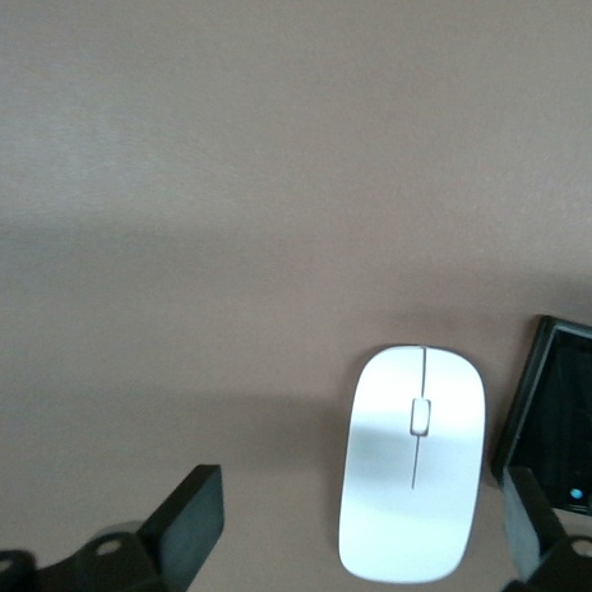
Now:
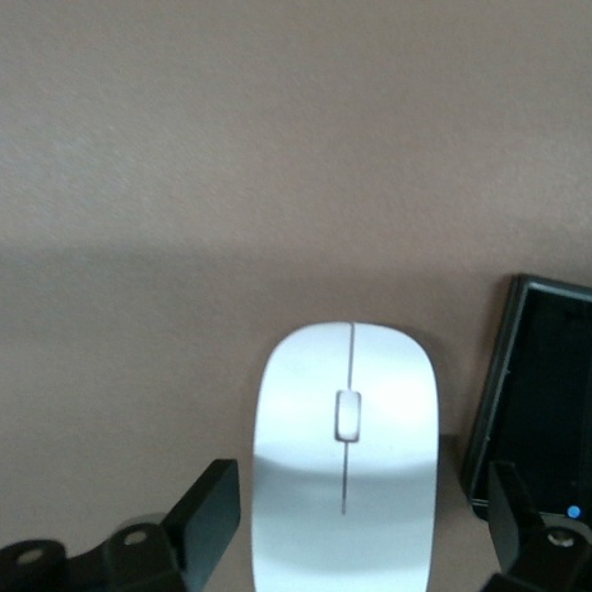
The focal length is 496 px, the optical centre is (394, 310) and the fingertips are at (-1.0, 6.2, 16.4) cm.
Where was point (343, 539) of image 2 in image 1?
[411, 506]
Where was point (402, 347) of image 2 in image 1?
[462, 369]
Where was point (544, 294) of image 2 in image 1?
[567, 334]
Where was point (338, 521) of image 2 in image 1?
[408, 492]
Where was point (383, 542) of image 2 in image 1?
[438, 511]
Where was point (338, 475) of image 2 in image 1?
[411, 458]
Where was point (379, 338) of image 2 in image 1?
[445, 361]
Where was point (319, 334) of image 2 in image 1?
[401, 354]
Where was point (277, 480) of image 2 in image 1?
[365, 458]
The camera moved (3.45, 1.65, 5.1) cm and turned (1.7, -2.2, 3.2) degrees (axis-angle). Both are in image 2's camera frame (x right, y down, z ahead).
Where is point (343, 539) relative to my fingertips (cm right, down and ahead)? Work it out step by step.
Same point in image 1: (411, 506)
Lens distortion: small
Corrected for the turn = (411, 506) rotated by (-1.7, 2.2, -3.2) degrees = (442, 522)
Parallax in x = 442 - 343 = 99 px
Pixels from centre = 442 - 394 = 48 px
Depth = (focal length · move right - pixels from centre · move ahead) / parallax = (496 · 3.45 - 48 · 5.1) / 99 = (1711.2 - 244.8) / 99 = 1466.4 / 99 = 14.8 cm
Right of the camera = (x - centre x) · depth / focal length = (343 - 394) · 14.8 / 496 = -1.5 cm
Down from the camera = (y - centre y) · depth / focal length = (539 - 310) · 14.8 / 496 = 6.8 cm
From the fingertips = (right, down, depth) - fingertips = (-1.5, 6.8, 14.8) - (-1.0, 6.2, 16.4) = (-0.5, 0.6, -1.6) cm
Would closing now pinch that exact spot? yes
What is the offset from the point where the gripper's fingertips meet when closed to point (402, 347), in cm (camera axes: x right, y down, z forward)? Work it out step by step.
Same point in image 1: (462, 369)
Lens distortion: small
Corrected for the turn = (462, 369) rotated by (-1.7, 2.2, -3.2) degrees = (485, 380)
Parallax in x = 485 - 402 = 83 px
Pixels from centre = 485 - 394 = 91 px
Depth = (focal length · move right - pixels from centre · move ahead) / parallax = (496 · 3.45 - 91 · 5.1) / 83 = (1711.2 - 464.1) / 83 = 1247.1 / 83 = 15.0 cm
Right of the camera = (x - centre x) · depth / focal length = (402 - 394) · 15.0 / 496 = 0.2 cm
Down from the camera = (y - centre y) · depth / focal length = (347 - 310) · 15.0 / 496 = 1.1 cm
From the fingertips = (right, down, depth) - fingertips = (0.2, 1.1, 15.0) - (-1.0, 6.2, 16.4) = (1.2, -5.1, -1.4) cm
Would closing now pinch that exact spot? no
